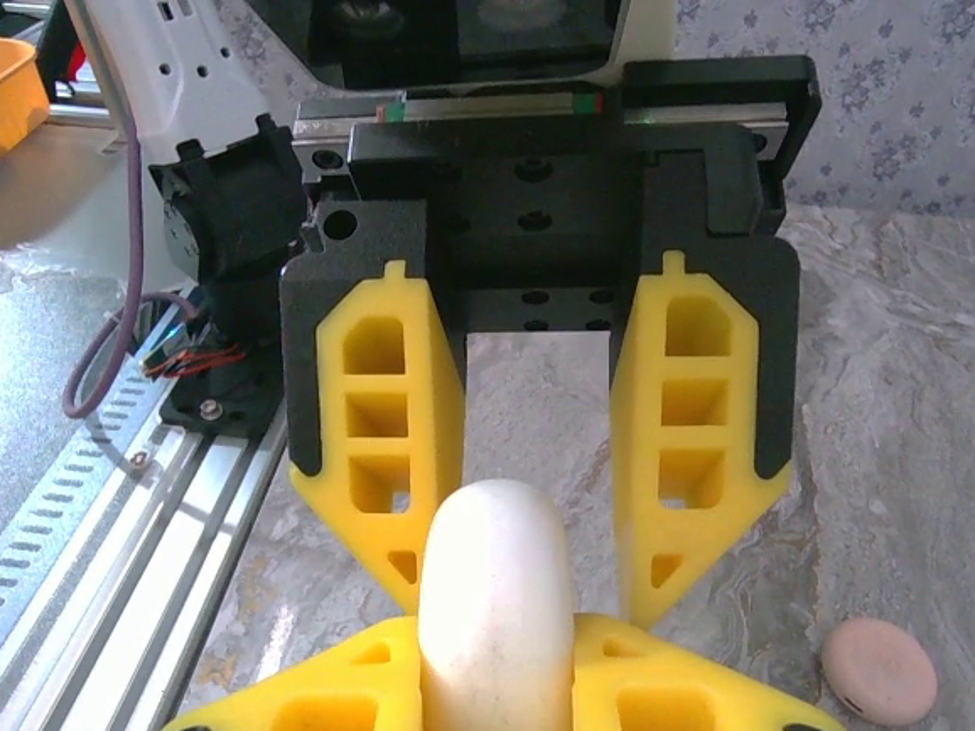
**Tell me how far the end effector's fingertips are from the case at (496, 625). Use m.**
0.020 m.

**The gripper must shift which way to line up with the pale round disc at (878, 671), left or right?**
Right.

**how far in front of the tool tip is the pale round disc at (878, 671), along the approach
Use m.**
0.153 m.

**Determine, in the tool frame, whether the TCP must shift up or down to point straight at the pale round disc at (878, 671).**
Down.

